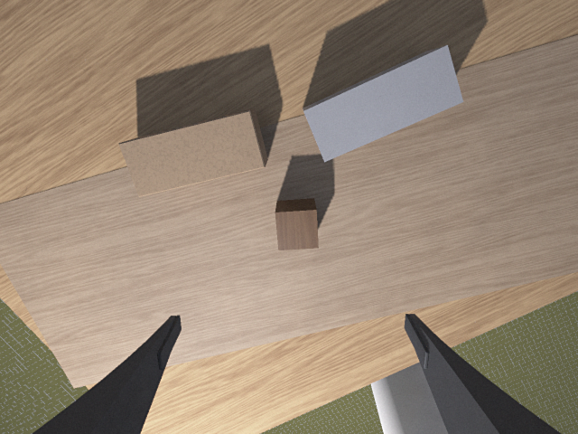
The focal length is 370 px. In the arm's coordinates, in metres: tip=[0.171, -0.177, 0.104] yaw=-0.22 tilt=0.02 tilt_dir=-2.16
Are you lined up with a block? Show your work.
Block: pixel (296, 224)
Where the gripper would land: (293, 221)
Offset right in the image ≈ 0.003 m
Offset up in the image ≈ -0.002 m
Image right, in the arm's axes = (cos(yaw), sin(yaw)) = (cos(-0.22), sin(-0.22)) = (0.976, -0.218)
Image up, in the arm's axes = (-sin(yaw), cos(yaw)) = (0.218, 0.976)
Move = offset right · image right + offset up · image up = 0.003 · (0.976, -0.218) + (-0.002) · (0.218, 0.976) = (0.002, -0.003) m
Target = tip + move = (0.171, -0.177) + (0.002, -0.003) = (0.173, -0.180) m
Length of the move = √(0.002² + (-0.003)²) = 0.004 m
Lined up (within 0.02 m)? 0.004 < 0.02, so yes
